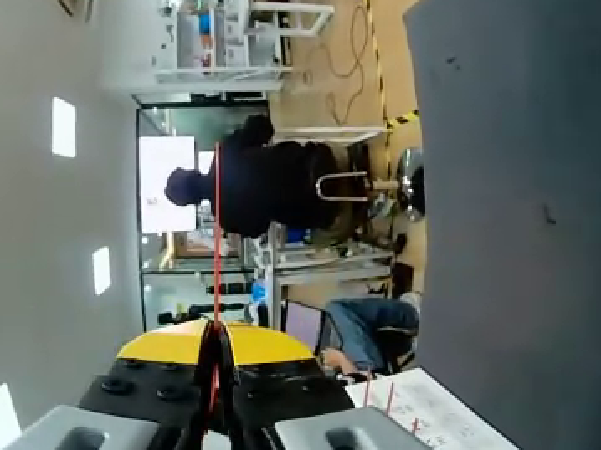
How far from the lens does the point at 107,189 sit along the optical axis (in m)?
4.447

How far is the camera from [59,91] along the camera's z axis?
2.716 metres

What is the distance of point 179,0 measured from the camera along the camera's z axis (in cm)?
197.3

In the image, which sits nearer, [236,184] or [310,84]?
[236,184]

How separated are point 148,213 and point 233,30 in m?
3.131

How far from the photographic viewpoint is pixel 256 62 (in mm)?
4221

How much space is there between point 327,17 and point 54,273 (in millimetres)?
3505

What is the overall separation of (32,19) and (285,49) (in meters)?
3.102

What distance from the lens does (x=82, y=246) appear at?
3577mm

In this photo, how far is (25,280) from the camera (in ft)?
7.483

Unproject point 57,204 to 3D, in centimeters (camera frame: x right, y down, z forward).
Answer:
(-239.3, -13.3, 291.8)

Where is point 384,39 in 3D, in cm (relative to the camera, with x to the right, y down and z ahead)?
(55.2, -106.3, 186.4)

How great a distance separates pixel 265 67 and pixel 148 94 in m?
2.395

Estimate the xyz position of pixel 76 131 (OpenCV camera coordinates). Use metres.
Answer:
(-2.459, -0.999, 3.231)

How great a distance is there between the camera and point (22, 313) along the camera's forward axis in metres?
2.191

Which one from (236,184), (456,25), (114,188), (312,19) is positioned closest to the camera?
(456,25)

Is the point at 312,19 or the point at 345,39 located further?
the point at 312,19

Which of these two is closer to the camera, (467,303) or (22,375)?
(467,303)

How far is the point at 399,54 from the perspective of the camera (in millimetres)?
1735

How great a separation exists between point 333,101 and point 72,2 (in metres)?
3.000

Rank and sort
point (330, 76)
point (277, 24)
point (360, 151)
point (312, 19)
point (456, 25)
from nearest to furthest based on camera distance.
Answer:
point (456, 25)
point (360, 151)
point (330, 76)
point (312, 19)
point (277, 24)

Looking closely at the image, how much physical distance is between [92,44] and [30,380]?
3933 millimetres

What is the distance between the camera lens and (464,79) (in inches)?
12.68
